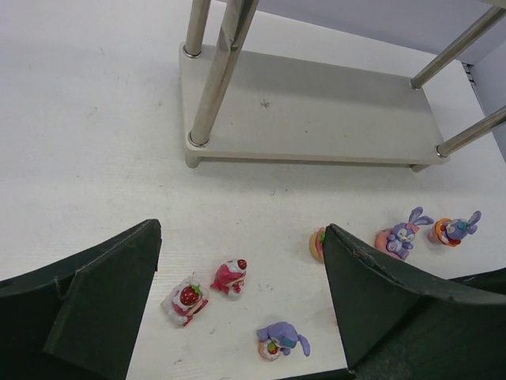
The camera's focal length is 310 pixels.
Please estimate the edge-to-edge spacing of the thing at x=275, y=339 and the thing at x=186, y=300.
Approximately 8.0 cm
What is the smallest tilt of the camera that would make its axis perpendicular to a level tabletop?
Approximately 30°
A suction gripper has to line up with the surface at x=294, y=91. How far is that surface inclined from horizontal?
Approximately 1°
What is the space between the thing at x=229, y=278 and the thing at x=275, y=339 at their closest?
Approximately 4.9 cm
